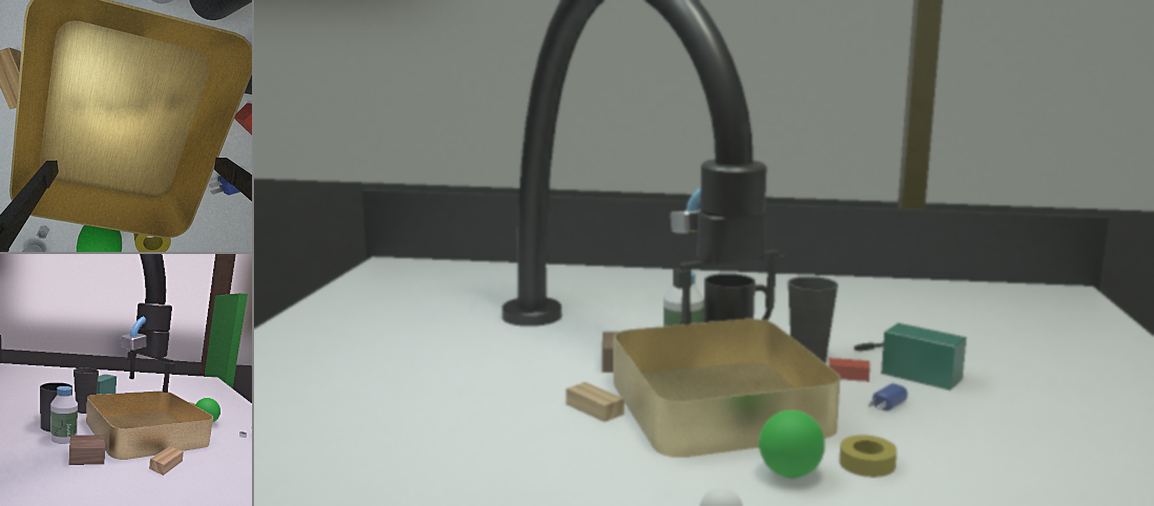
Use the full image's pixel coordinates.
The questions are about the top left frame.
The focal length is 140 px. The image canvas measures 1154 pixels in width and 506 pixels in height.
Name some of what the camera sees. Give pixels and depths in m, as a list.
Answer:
- block (6, 73): 0.153 m
- ball (98, 250): 0.198 m
- nut (43, 231): 0.246 m
- bin (123, 110): 0.199 m

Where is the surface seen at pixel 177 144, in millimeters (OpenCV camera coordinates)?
(76, 26, 223)

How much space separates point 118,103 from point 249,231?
12.95 inches

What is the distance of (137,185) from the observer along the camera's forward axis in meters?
0.239

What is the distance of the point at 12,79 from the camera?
15.6cm

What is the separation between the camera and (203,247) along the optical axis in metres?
0.295

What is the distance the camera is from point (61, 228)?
0.258 meters

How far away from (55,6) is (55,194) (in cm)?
22.9

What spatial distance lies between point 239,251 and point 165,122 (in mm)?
293

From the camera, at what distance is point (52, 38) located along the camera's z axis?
15.4 cm

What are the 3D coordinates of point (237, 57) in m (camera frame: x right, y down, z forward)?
(0.115, -0.073, 0.147)

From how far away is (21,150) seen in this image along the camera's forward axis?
15.4 cm

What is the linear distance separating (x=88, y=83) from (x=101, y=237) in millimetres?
208

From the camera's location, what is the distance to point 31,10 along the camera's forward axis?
0.106 metres

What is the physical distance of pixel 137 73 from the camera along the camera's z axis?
18.4 cm
